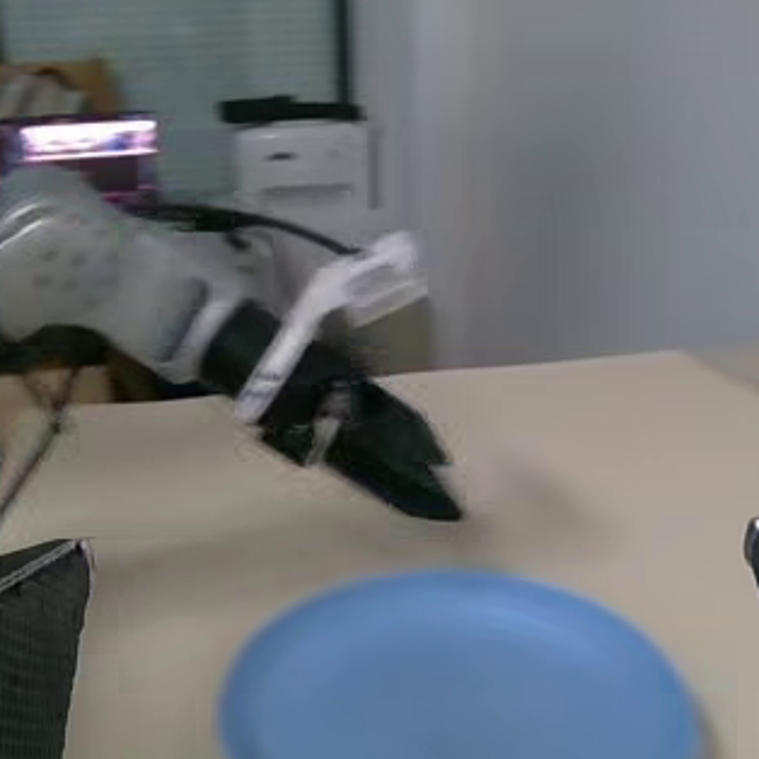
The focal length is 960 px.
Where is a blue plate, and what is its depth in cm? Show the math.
Position in the image: (462, 726)
Edge pixels: (218, 728), (704, 728)
Size in pixels = 704 − 218 = 486 px
True size ≈ 18.0 cm
Depth = focal length × true size ÷ size in pixels = 960 × 18.0 ÷ 486 = 35.6 cm
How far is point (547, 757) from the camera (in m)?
0.361
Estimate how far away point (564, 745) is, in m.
0.366
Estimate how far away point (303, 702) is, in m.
0.397
